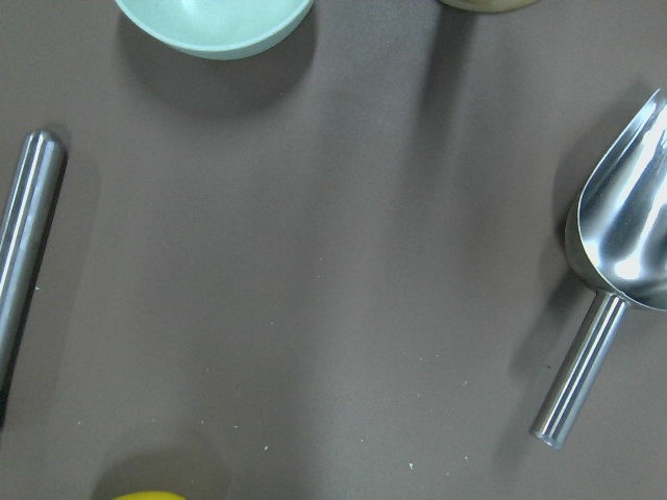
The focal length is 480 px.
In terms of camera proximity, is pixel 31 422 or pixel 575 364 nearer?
pixel 575 364

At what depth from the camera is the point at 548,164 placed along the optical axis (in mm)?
324

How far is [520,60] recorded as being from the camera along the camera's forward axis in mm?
326

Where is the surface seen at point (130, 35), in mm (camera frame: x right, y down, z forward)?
(-139, -145, 329)

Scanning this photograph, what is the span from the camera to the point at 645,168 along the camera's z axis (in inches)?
11.90

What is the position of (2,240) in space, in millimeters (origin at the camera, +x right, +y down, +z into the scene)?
(-212, -5, 306)

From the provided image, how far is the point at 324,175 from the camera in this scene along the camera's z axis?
0.325m

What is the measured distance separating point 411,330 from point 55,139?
0.267m

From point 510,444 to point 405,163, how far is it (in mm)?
200

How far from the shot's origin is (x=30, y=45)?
32.9 cm

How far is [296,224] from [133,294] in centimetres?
11.9

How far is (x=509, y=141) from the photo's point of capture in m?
0.324

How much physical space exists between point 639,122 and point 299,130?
0.215 metres

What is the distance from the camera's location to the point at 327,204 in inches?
12.78

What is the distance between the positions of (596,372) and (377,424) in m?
0.137

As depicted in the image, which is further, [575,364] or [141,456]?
[141,456]

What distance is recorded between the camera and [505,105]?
32.5 cm

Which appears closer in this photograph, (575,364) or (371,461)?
(575,364)

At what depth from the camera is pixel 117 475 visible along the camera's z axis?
321 millimetres

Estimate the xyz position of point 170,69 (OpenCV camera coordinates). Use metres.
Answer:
(-0.112, -0.122, 0.328)

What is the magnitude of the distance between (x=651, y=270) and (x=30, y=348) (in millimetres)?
403
